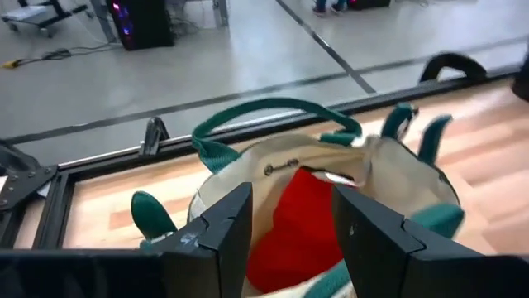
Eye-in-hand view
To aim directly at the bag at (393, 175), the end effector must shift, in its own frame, down.
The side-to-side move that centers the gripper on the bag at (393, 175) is 3.8 inches to the right.
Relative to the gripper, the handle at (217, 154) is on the left.
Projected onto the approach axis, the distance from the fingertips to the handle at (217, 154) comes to 3.8 inches.
